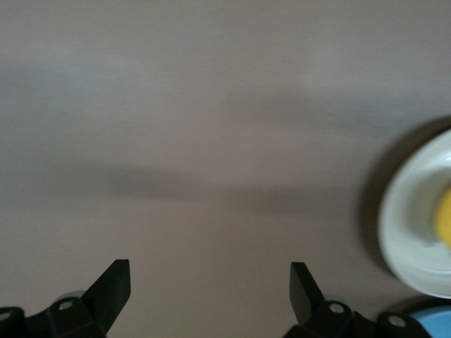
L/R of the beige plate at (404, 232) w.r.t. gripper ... Right.
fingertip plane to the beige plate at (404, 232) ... 121 mm.
